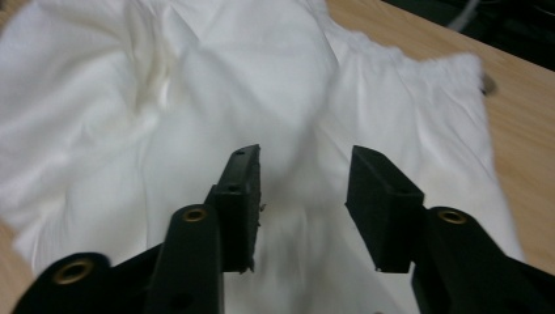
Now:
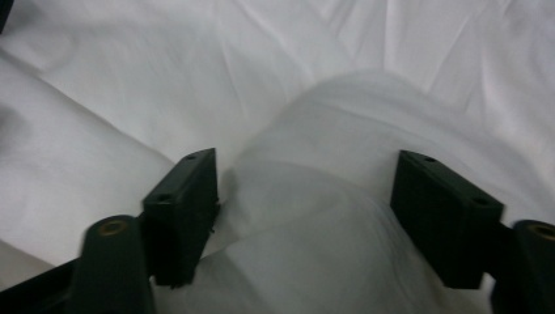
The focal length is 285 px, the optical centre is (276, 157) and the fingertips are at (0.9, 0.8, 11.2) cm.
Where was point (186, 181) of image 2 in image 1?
[246, 173]
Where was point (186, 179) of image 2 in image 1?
[246, 172]
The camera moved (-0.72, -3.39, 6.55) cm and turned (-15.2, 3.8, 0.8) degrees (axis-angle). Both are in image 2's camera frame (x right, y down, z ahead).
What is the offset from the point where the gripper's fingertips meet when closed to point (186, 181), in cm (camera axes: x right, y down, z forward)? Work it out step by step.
Same point in image 1: (246, 173)
Lens distortion: small
Without the rotation = (246, 173) rotated by (15.2, -3.8, -0.8) degrees = (225, 97)
Shift in y = 97 − 181 = -84 px
Pixels from centre = 97 − 157 = -60 px
Depth = (focal length × move down − pixels from centre × move ahead) / shift = (285 × (-3.39) − (-60) × 6.55) / (-84) = (-966.15 − (-393)) / (-84) = -573.15 / (-84) = 6.8 cm
Right of the camera = (x − centre x) × depth / focal length = (186 − 276) × 6.8 / 285 = -2.1 cm
Down from the camera = (y − centre y) × depth / focal length = (181 − 157) × 6.8 / 285 = 0.6 cm
From the fingertips = (right, down, depth) − fingertips = (-2.1, 0.6, 6.8) − (0.9, 0.8, 11.2) = (-3.0, -0.2, -4.4) cm
Between the fingers? maybe
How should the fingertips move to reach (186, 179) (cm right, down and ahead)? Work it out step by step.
Same point in image 1: (246, 172)
Lens distortion: small
Without the rotation = (246, 172) rotated by (15.2, -3.8, -0.8) degrees = (225, 96)
Shift in y = 96 − 179 = -83 px
Pixels from centre = 96 − 157 = -61 px
Depth = (focal length × move down − pixels from centre × move ahead) / shift = (285 × (-3.39) − (-61) × 6.55) / (-83) = (-966.15 − (-399.55)) / (-83) = -566.6 / (-83) = 6.8 cm
Right of the camera = (x − centre x) × depth / focal length = (186 − 276) × 6.8 / 285 = -2.1 cm
Down from the camera = (y − centre y) × depth / focal length = (179 − 157) × 6.8 / 285 = 0.5 cm
From the fingertips = (right, down, depth) − fingertips = (-2.1, 0.5, 6.8) − (0.9, 0.8, 11.2) = (-3.0, -0.3, -4.4) cm
Between the fingers? maybe
